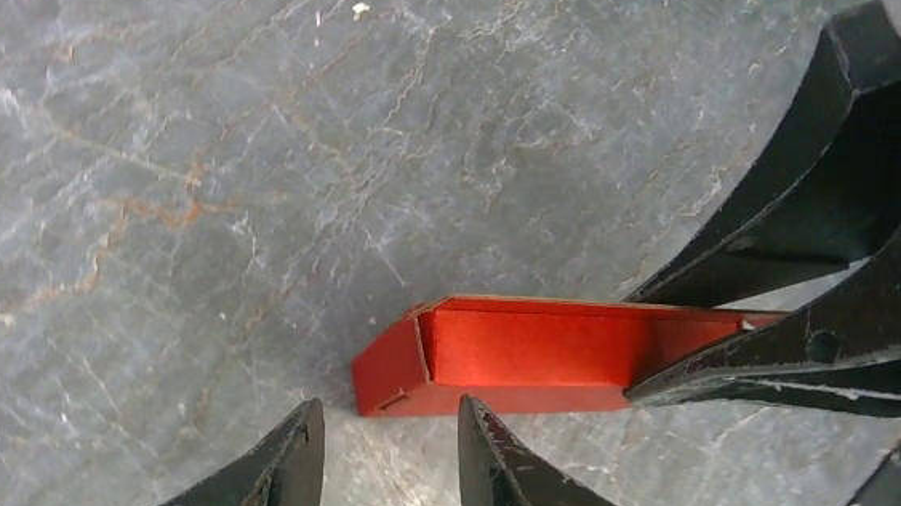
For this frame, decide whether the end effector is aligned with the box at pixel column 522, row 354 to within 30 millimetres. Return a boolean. false
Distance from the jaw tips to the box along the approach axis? roughly 43 millimetres
